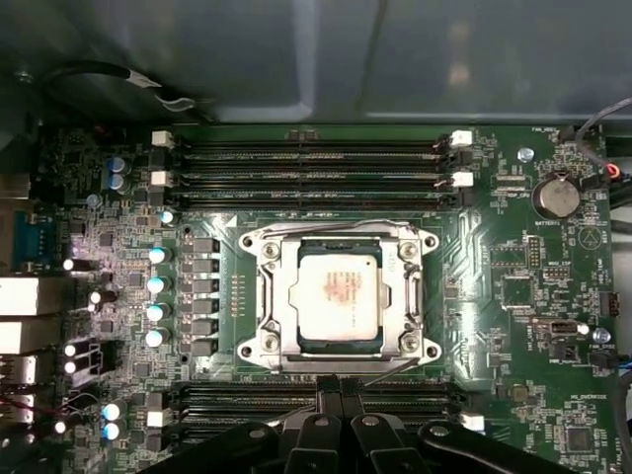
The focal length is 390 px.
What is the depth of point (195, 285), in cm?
19.4
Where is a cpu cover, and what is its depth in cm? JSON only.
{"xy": [278, 297], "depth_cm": 19.4}
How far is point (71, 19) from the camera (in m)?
0.128
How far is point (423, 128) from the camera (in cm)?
20.4
